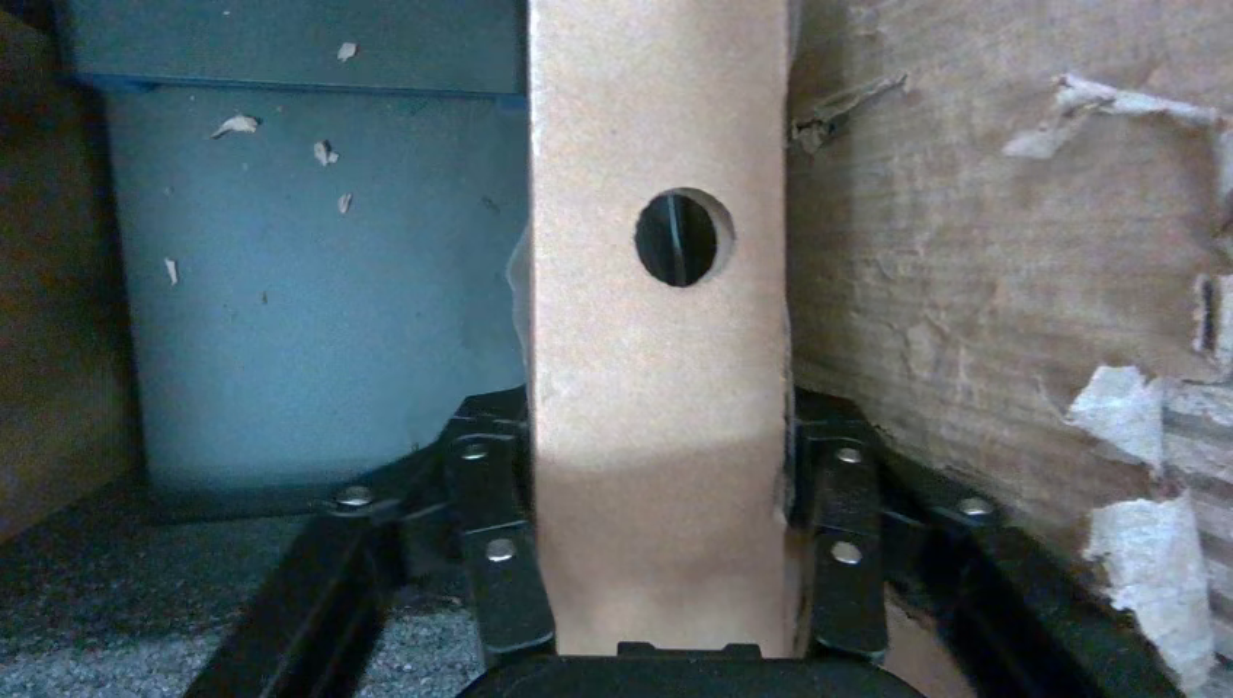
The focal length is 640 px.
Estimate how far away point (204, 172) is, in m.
0.25
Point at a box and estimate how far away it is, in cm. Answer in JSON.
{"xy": [655, 365], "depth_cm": 11.9}
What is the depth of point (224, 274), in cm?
25.8
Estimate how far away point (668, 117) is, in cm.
11.5
